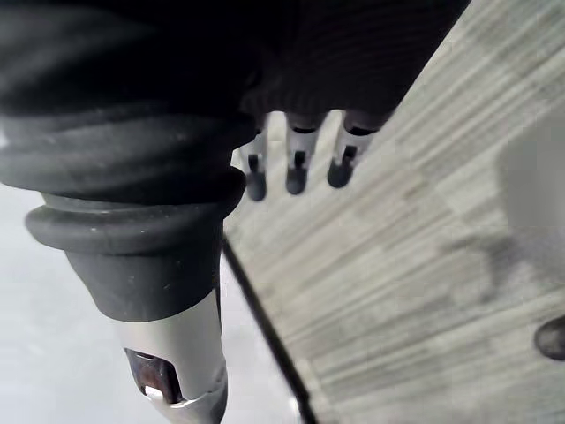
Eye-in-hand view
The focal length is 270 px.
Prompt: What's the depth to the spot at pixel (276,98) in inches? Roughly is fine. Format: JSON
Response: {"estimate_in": 3}

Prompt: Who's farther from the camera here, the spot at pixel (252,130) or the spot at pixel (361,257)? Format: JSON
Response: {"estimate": "spot at pixel (361,257)"}

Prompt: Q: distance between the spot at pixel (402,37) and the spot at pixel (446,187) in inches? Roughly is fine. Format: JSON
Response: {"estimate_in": 20}

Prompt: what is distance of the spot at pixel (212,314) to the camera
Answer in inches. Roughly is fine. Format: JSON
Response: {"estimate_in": 3}

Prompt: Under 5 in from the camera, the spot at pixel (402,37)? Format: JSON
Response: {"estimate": true}

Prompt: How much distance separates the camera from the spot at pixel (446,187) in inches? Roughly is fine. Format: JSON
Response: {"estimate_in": 19}

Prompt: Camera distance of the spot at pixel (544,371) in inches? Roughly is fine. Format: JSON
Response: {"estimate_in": 16}

